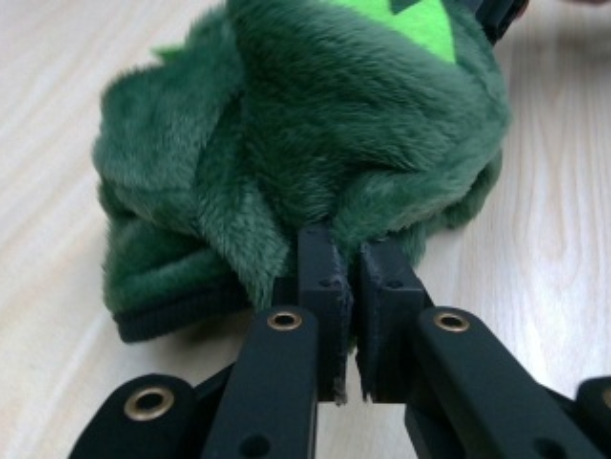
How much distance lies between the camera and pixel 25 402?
0.134m

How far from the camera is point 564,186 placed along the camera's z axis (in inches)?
7.21

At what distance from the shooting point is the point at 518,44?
0.256 m

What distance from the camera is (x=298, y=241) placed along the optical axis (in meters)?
0.094

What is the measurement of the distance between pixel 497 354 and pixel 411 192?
42mm

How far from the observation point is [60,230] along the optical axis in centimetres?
17.9

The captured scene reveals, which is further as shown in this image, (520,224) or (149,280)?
(520,224)

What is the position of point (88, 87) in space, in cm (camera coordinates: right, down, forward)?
(-13.1, -8.6, 24.8)

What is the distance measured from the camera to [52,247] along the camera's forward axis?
0.569ft

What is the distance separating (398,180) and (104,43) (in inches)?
10.71

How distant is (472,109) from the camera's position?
94 mm

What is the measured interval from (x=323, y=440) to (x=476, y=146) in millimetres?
94

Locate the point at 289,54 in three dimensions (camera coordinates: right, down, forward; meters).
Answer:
(-0.004, -0.039, 0.093)

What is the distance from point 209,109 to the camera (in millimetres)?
105

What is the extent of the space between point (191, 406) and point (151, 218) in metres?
0.065

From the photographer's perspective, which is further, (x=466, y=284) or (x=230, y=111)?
(x=466, y=284)

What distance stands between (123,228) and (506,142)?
0.581 ft

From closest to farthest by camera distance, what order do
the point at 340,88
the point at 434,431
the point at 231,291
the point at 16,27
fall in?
the point at 434,431 → the point at 340,88 → the point at 231,291 → the point at 16,27

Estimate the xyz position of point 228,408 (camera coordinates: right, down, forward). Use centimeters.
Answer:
(-1.0, 2.3, 5.3)

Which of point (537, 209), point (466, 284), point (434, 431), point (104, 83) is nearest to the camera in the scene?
point (434, 431)

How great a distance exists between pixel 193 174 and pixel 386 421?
9.3 cm

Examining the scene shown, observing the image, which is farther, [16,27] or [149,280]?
[16,27]

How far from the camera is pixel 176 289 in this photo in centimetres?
11.0
